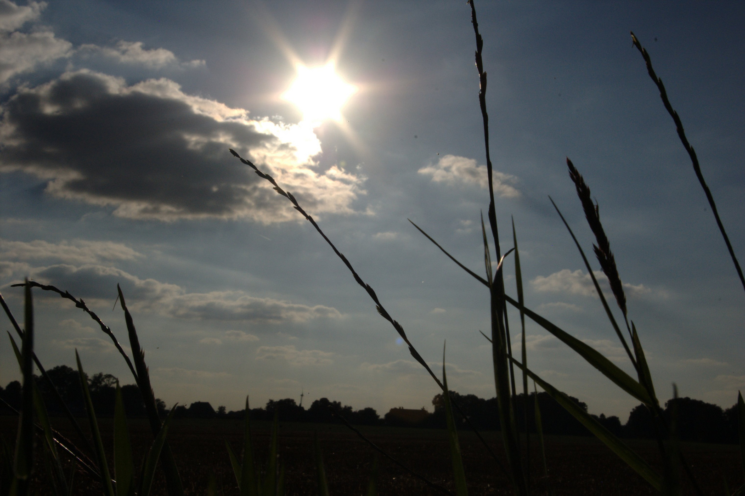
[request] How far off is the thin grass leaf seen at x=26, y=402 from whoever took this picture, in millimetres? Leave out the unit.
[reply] 355
